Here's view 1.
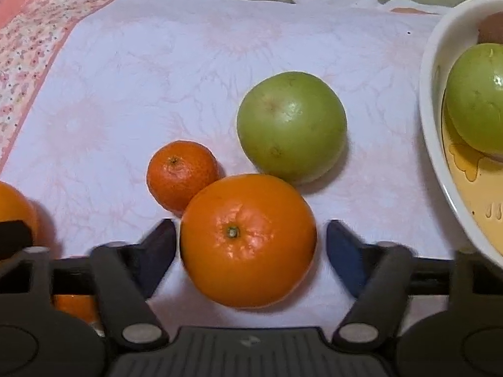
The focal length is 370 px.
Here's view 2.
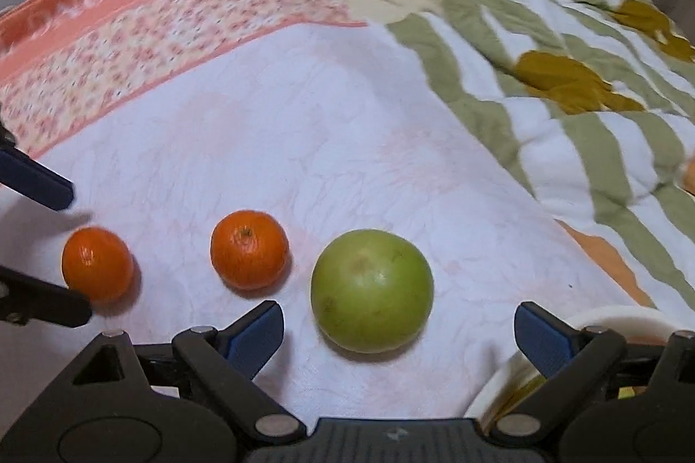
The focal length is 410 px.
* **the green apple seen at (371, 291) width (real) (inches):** 2.0
